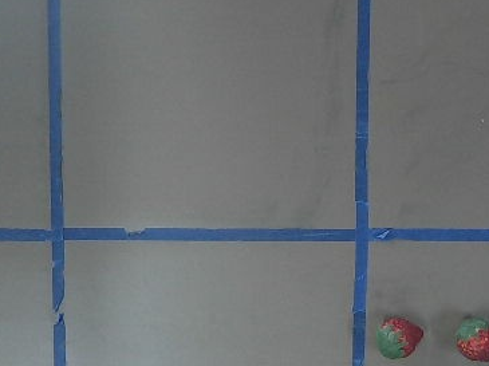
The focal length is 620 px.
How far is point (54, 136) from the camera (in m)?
0.490
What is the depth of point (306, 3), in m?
0.477
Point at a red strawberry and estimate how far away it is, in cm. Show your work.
Location: (478, 341)
Edges: (471, 358), (484, 320)
Apparent span = √((484 - 471)² + (358 - 320)²) = 40 px
True span ≈ 3.1 cm
Distance from the camera = focal length · true span / apparent span = 620 · 3.1 / 40 = 48.0 cm
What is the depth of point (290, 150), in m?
0.488
